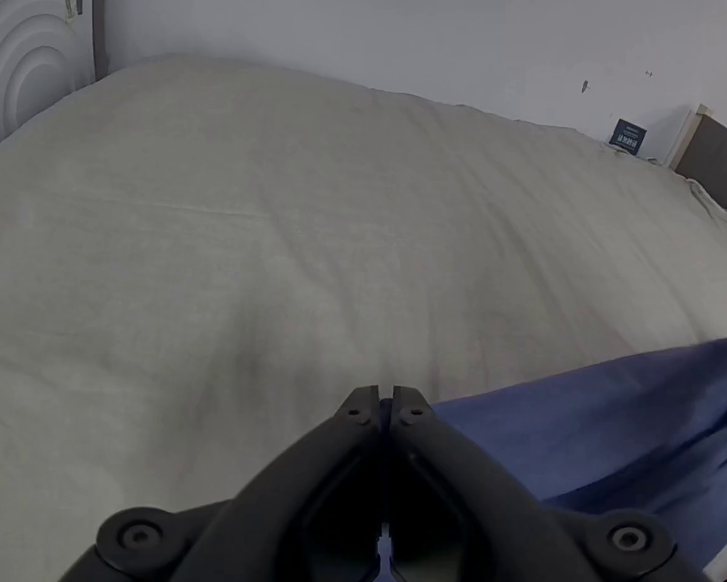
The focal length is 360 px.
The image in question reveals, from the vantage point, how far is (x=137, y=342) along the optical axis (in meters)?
0.25

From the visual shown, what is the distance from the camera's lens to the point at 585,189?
64.2 centimetres

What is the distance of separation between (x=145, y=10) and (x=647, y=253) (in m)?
1.41

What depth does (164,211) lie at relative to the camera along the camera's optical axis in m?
0.35

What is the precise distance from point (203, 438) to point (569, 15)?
4.231 ft

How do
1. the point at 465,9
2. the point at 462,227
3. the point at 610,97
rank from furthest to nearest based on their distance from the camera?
the point at 610,97 > the point at 465,9 > the point at 462,227

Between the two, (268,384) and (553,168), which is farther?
(553,168)

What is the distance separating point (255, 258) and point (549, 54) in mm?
1093

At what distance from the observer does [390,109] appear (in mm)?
727

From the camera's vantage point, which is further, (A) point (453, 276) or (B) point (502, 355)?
(A) point (453, 276)

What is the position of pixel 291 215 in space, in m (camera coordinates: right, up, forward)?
(-0.082, 0.084, 0.390)

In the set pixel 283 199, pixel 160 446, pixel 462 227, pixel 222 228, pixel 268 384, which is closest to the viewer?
pixel 160 446

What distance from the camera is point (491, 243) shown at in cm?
42.9

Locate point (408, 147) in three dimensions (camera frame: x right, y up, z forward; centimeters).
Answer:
(7.9, 24.9, 58.2)

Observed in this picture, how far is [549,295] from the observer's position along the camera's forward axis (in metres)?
0.39

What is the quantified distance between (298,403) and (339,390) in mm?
33

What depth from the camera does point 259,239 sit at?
35.4 cm

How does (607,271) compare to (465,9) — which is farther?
(465,9)

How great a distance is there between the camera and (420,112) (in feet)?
2.47

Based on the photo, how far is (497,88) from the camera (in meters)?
0.93

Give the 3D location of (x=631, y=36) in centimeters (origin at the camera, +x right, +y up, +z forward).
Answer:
(90.8, 82.4, 74.5)

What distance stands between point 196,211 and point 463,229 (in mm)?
324

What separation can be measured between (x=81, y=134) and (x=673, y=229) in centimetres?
120.9
